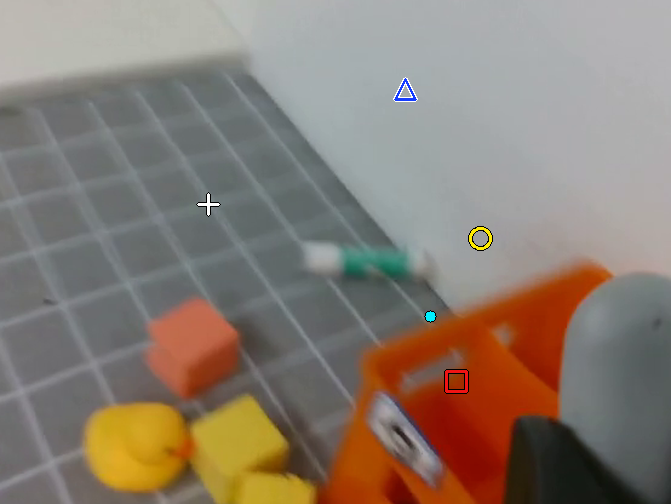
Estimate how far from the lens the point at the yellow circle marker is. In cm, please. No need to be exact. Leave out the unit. 48
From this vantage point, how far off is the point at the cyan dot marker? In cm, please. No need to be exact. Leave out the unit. 51
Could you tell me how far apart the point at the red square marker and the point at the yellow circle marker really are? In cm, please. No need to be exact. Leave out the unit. 13
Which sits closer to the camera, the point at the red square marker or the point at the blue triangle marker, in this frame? point at the red square marker
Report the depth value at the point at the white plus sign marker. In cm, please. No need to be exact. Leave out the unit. 55
